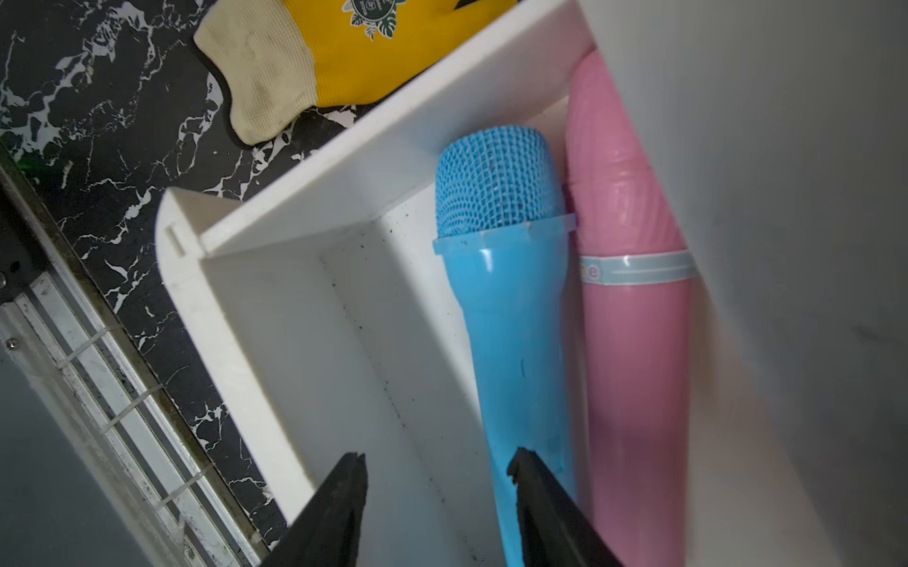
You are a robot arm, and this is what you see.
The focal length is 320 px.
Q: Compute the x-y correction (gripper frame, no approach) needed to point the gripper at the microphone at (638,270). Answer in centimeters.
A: 6.1cm right and 4.5cm up
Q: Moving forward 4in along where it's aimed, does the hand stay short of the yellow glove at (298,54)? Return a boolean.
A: true
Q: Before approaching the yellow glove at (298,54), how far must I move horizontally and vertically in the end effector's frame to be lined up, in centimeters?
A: 9.7cm left and 12.2cm up
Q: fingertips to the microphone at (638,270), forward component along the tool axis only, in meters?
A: ~0.037m
